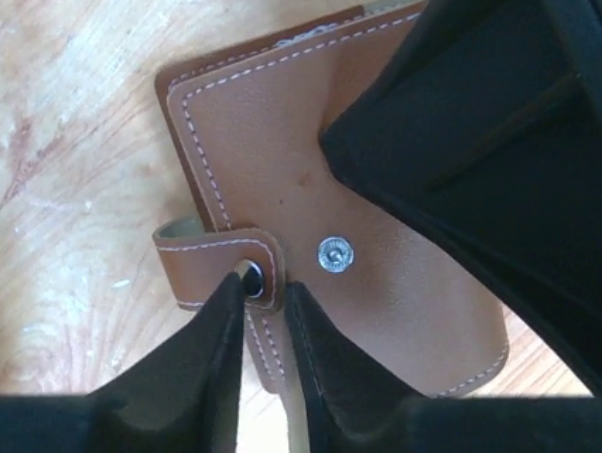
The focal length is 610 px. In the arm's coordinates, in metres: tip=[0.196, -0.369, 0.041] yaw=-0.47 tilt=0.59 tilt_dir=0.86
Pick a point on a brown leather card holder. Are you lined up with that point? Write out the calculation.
Brown leather card holder: at (255, 98)
Going straight down, the gripper lands at: (250, 243)
Offset right in the picture ≈ -0.002 m
Offset up in the picture ≈ 0.044 m
Picture right, in the arm's axes = (cos(yaw), sin(yaw)) = (cos(-0.47), sin(-0.47)) = (0.892, -0.453)
Picture up, in the arm's axes = (-sin(yaw), cos(yaw)) = (0.453, 0.892)
Move = offset right · picture right + offset up · picture up = -0.002 · (0.892, -0.453) + 0.044 · (0.453, 0.892) = (0.018, 0.040) m
New position = tip + move = (0.196, -0.369) + (0.018, 0.040) = (0.214, -0.329) m
Distance to move = √(0.018² + 0.040²) = 0.044 m
Lined up (within 0.02 m)? 0.044 ≥ 0.02, so no
